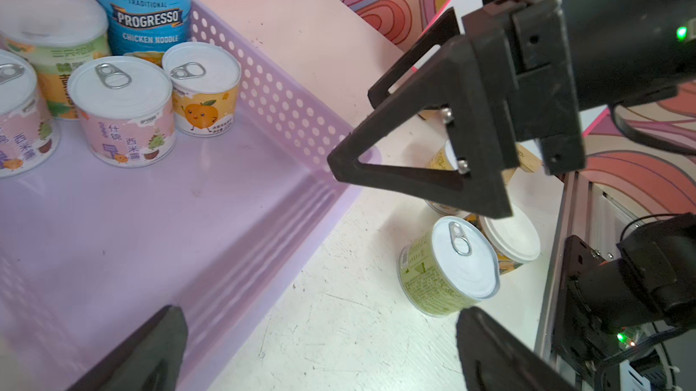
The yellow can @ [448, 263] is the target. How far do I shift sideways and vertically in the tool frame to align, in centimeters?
The gripper should go 11.4 centimeters right and 10.4 centimeters down.

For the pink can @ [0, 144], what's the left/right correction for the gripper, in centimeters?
I'd say 23.3 centimeters left.

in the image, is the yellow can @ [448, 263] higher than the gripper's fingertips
Yes.

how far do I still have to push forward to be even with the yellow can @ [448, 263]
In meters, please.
0.126 meters forward.

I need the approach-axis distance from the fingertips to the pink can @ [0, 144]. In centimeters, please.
The pink can @ [0, 144] is 12.9 centimeters ahead.

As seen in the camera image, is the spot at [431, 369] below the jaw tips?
Yes.

